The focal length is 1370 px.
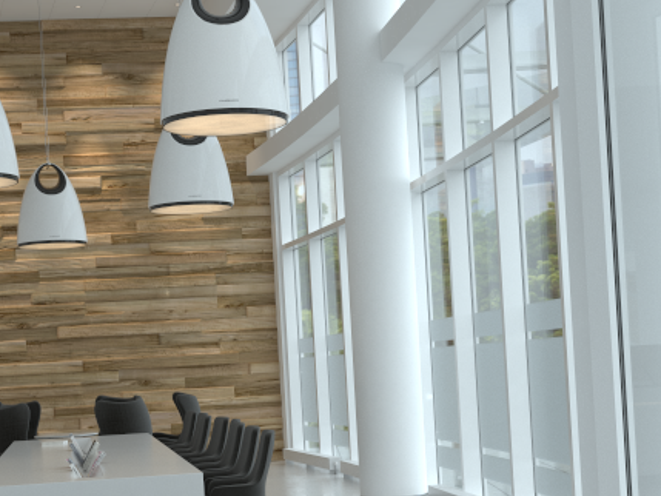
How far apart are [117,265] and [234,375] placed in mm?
2373

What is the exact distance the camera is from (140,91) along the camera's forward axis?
805 inches

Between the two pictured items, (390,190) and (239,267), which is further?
(239,267)

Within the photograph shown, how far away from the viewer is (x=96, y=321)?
65.7ft

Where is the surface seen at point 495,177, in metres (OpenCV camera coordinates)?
(1.32, -0.55, 11.04)

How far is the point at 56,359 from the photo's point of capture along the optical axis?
19.9m

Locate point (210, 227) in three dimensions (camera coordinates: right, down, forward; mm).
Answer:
(-1797, -304, 20435)

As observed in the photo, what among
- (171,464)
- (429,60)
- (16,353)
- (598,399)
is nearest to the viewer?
(598,399)

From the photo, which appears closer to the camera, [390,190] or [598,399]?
[598,399]

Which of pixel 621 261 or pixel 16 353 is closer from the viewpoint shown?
pixel 621 261

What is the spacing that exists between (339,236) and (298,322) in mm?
3229

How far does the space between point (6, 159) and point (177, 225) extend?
30.0 ft

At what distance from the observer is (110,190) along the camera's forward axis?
20252mm

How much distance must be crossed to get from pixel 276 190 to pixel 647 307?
1664cm

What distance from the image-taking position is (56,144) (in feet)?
66.2

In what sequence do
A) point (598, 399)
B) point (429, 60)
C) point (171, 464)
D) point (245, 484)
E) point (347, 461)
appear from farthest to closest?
1. point (347, 461)
2. point (429, 60)
3. point (171, 464)
4. point (245, 484)
5. point (598, 399)

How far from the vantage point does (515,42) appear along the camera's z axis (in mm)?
10951

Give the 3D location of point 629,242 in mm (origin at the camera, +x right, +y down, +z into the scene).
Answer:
(847, -13, 3913)

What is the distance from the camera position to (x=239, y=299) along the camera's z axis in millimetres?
20409

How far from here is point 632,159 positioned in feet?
12.8

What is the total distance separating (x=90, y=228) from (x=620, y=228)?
1682cm

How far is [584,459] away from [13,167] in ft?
26.8

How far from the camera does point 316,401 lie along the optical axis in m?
18.6
